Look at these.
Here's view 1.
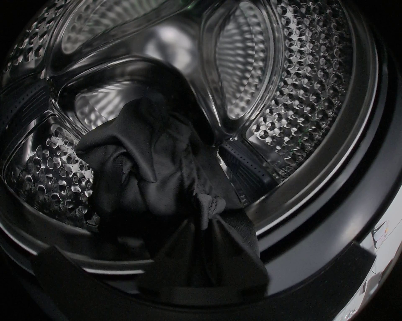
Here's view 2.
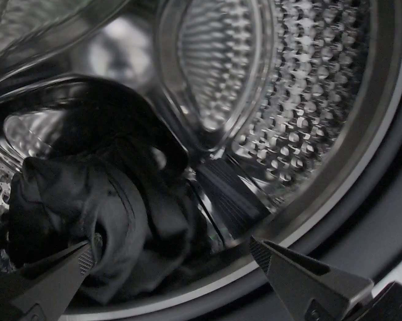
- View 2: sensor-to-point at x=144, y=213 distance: 5.0 in.
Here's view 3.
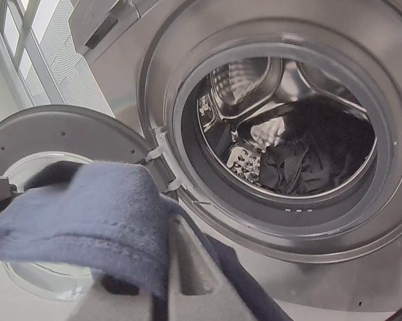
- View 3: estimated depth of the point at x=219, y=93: 24.8 in.
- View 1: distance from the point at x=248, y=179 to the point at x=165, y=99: 8.5 in.
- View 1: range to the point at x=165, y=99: 7.2 in.
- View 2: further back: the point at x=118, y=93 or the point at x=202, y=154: The point at x=202, y=154.
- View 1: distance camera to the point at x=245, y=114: 10.4 in.
